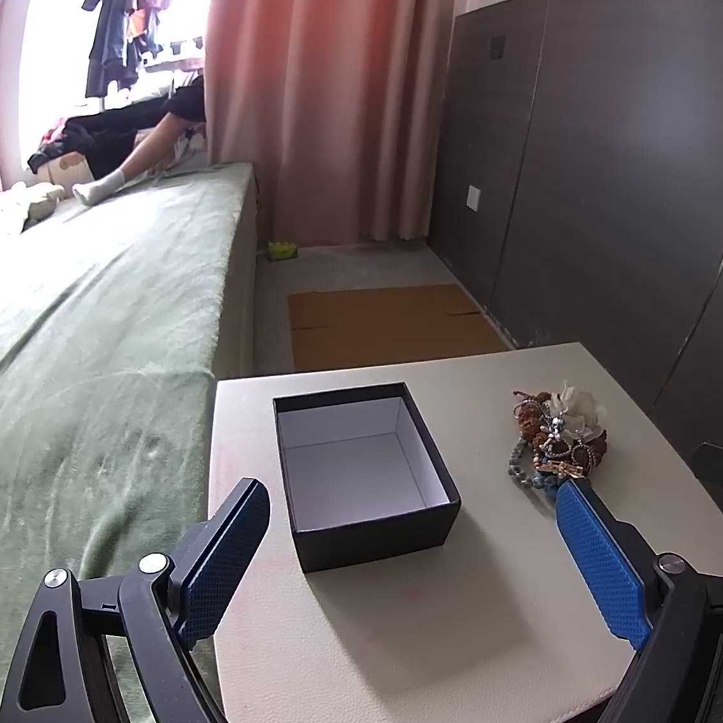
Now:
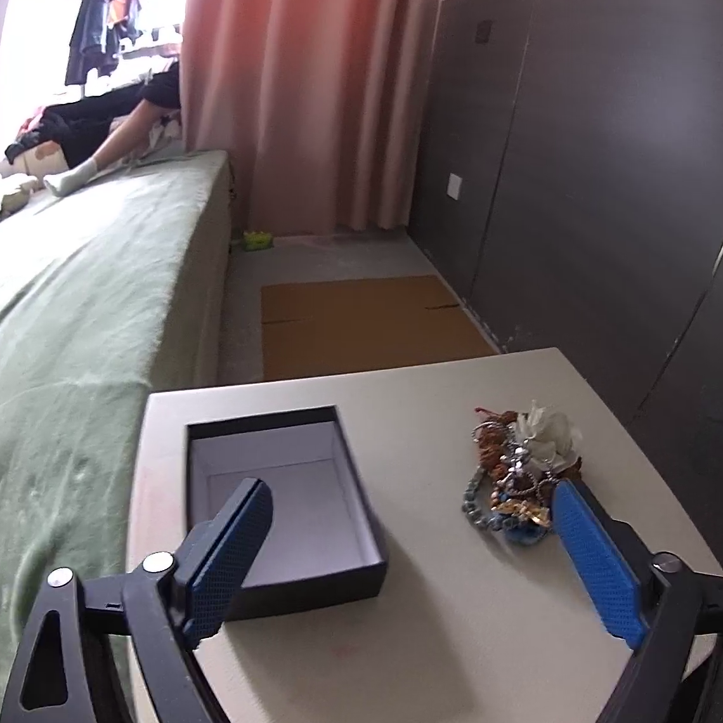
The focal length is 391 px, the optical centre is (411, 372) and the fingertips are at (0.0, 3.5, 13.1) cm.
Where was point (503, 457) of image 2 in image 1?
[542, 427]
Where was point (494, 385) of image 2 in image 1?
[527, 373]
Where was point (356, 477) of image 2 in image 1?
[424, 438]
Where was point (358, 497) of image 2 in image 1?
[426, 454]
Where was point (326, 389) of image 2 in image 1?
[384, 375]
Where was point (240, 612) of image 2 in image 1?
[318, 562]
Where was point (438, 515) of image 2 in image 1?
[487, 477]
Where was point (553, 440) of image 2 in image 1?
[582, 415]
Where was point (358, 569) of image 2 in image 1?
[432, 509]
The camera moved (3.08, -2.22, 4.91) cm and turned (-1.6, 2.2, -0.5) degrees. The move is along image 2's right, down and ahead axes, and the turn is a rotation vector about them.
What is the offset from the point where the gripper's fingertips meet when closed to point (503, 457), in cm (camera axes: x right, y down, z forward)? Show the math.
Same point in image 1: (542, 427)
Lens distortion: small
With the camera's turn undone = (542, 427) rotated by (1.6, -2.2, 0.5) degrees = (525, 416)
Disparity in y = 416 − 457 = -41 px
Pixels from centre = 416 − 372 = 44 px
Depth = (focal length × move down − pixels from centre × move ahead) / disparity = (391 × (-2.22) − 44 × 4.91) / (-41) = (-868.02 − 216.04) / (-41) = -1084.06 / (-41) = 26.4 cm
Right of the camera ≈ 6.5 cm
Down from the camera ≈ 5.9 cm
From the fingertips = (right, down, depth) − fingertips = (6.5, 5.9, 26.4) − (0.0, 3.5, 13.1) = (6.5, 2.4, 13.3) cm
Between the fingers? no
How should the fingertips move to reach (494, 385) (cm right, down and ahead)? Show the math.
Same point in image 1: (527, 373)
Lens distortion: small
With the camera's turn undone = (527, 373) rotated by (1.6, -2.2, 0.5) degrees = (511, 363)
Disparity in y = 363 − 385 = -22 px
Pixels from centre = 363 − 372 = -9 px
Depth = (focal length × move down − pixels from centre × move ahead) / disparity = (391 × (-2.22) − (-9) × 4.91) / (-22) = (-868.02 − (-44.19)) / (-22) = -823.83 / (-22) = 37.4 cm
Right of the camera = (x − centre x) × depth / focal length = (494 − 411) × 37.4 / 391 = 7.9 cm
Down from the camera = (y − centre y) × depth / focal length = (385 − 372) × 37.4 / 391 = 1.2 cm
From the fingertips = (right, down, depth) − fingertips = (7.9, 1.2, 37.4) − (0.0, 3.5, 13.1) = (7.9, -2.3, 24.3) cm
Between the fingers? no
